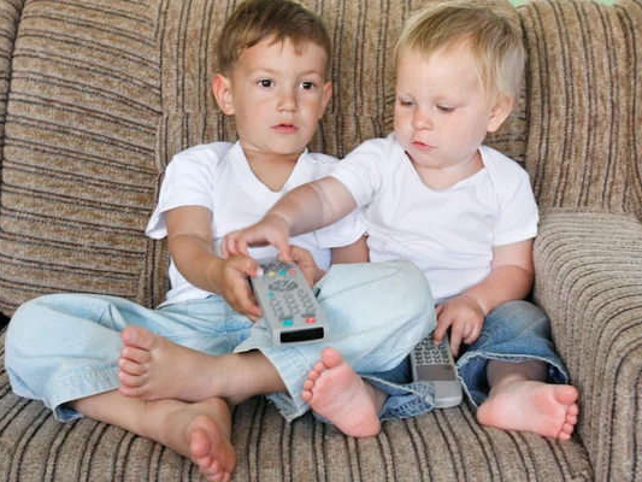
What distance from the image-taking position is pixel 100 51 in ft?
5.11

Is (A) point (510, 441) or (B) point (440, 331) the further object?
(B) point (440, 331)

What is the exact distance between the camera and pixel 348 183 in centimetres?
139

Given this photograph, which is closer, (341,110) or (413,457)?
(413,457)

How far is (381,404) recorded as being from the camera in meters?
1.14

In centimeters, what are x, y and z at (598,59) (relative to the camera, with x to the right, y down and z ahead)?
(55, -36, 159)

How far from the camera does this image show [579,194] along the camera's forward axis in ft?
5.13

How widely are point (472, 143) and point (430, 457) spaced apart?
0.58 meters

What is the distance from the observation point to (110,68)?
1.55m

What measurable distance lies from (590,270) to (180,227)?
669 mm

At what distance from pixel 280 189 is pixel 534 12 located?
0.66 m

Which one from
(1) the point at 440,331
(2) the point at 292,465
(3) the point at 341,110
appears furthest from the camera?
(3) the point at 341,110

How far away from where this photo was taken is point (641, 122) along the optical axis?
5.22 ft

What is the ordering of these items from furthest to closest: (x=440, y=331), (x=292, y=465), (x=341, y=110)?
(x=341, y=110), (x=440, y=331), (x=292, y=465)

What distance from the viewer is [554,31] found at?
63.1 inches

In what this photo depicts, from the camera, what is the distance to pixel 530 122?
1576mm

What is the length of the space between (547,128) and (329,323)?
693 millimetres

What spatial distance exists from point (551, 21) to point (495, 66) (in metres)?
0.37

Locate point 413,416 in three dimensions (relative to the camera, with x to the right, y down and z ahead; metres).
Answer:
(0.13, 0.25, 1.14)

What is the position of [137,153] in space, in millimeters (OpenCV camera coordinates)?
(-350, -167, 1541)

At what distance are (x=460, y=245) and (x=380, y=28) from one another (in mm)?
482

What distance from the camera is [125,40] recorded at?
1.57 meters
